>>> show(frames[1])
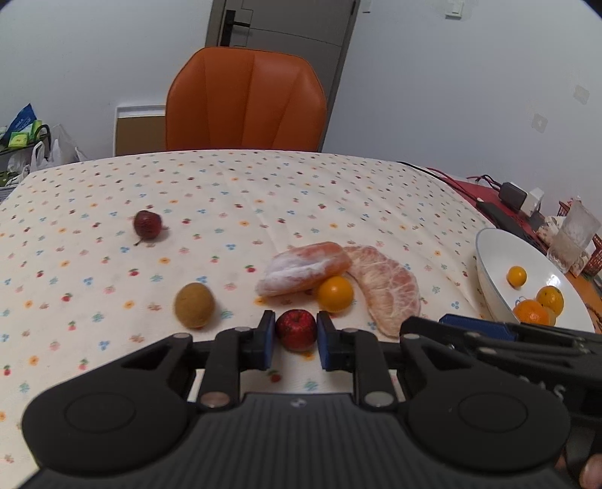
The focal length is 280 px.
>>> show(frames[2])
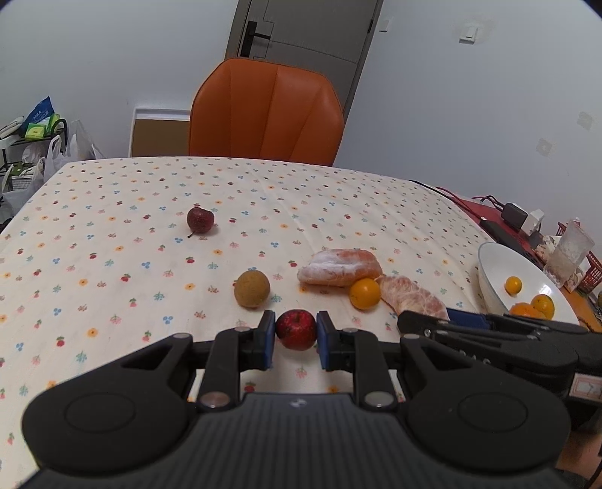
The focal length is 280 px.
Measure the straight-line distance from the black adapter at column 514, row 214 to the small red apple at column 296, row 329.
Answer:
About 67.5cm apart.
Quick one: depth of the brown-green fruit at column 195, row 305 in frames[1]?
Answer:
15.1cm from the camera.
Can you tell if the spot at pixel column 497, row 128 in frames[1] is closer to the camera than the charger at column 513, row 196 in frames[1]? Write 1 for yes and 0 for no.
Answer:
0
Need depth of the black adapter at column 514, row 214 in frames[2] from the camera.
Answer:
It's about 53.0cm away.
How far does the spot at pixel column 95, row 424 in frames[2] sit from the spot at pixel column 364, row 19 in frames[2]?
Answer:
Around 208.6cm, point to point.
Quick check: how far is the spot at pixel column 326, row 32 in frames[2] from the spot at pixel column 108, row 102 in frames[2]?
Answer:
The distance is about 141.2cm.
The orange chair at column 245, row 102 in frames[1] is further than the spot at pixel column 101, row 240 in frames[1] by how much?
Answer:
The orange chair at column 245, row 102 in frames[1] is farther by 58.6cm.
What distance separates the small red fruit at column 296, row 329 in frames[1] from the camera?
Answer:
Roughly 13.9cm from the viewpoint.
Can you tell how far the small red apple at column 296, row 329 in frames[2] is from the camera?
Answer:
Close to 13.5cm.
